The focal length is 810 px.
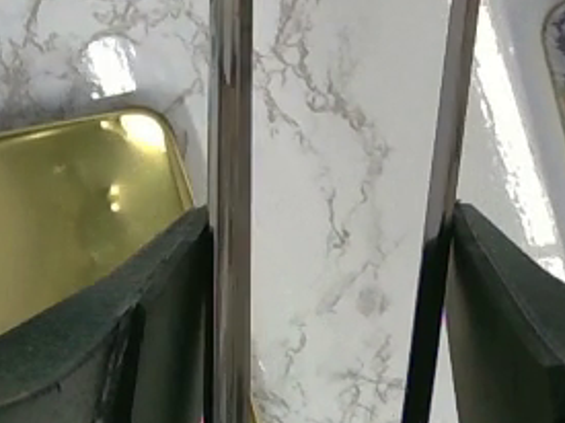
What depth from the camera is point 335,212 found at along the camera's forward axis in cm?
31.8

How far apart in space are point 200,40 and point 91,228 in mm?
84

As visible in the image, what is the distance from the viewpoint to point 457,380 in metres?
0.133

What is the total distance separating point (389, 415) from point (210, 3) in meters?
0.185

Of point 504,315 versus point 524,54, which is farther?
point 524,54

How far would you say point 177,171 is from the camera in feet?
1.005

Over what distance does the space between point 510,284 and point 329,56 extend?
207 millimetres

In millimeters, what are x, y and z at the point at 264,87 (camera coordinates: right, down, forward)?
(-7, -47, 302)

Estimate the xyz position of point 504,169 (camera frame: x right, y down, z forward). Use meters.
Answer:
(0.087, -0.017, 0.312)

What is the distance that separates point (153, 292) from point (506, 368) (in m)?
0.044

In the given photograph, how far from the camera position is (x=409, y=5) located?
0.957 feet

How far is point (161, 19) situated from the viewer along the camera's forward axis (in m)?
0.293

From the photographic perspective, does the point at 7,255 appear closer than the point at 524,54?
No

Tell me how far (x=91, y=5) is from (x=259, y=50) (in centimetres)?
6.3

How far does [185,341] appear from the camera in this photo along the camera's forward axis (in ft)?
0.388

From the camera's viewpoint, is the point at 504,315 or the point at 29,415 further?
the point at 504,315

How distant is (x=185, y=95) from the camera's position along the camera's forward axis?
0.302 meters

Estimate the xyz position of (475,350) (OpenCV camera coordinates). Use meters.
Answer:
(0.028, 0.020, 0.117)

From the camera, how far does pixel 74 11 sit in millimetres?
292

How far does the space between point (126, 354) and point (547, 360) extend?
0.044 metres

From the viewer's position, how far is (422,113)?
305 millimetres

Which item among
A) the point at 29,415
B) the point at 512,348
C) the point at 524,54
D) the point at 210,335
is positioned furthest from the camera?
the point at 524,54

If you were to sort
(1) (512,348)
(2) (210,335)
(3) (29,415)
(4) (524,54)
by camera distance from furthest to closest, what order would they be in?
(4) (524,54) → (2) (210,335) → (1) (512,348) → (3) (29,415)
